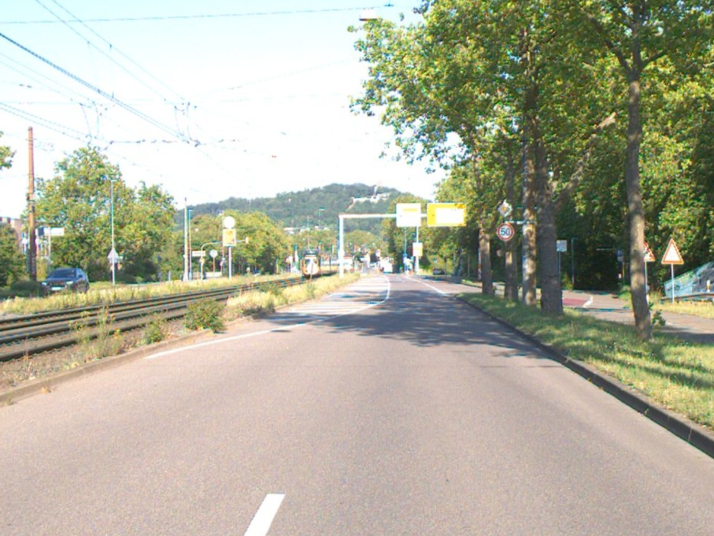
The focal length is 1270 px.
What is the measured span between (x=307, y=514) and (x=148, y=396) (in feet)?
24.9

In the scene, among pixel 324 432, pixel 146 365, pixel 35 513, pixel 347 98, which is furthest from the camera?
pixel 347 98

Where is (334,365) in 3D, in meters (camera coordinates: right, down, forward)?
(-0.35, 1.47, 20.30)

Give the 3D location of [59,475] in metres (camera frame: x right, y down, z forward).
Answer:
(-2.18, 1.45, 9.52)

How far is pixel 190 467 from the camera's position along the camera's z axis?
9.93m

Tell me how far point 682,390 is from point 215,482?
6567 millimetres

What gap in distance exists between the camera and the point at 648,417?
13.4 meters

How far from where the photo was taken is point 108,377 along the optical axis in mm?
17721

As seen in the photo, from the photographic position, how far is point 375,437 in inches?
457

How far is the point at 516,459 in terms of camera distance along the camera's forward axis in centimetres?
1029

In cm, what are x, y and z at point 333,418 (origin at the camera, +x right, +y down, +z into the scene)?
(-24, 148, 1319)

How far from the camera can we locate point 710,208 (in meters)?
65.8

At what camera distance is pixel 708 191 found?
2665 inches

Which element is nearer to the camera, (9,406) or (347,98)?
(9,406)

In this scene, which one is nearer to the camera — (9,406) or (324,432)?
(324,432)

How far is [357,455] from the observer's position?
10.5 metres

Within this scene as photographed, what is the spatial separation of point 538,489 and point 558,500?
410 millimetres

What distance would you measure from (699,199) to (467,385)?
5577 cm

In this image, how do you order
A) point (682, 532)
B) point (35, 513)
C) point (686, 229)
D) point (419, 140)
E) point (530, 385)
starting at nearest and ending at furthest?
point (682, 532) < point (35, 513) < point (530, 385) < point (419, 140) < point (686, 229)

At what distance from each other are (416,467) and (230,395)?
5.58 metres

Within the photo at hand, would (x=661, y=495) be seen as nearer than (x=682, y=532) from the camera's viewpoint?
No

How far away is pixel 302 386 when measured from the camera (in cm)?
1674

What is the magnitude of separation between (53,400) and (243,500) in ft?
21.9
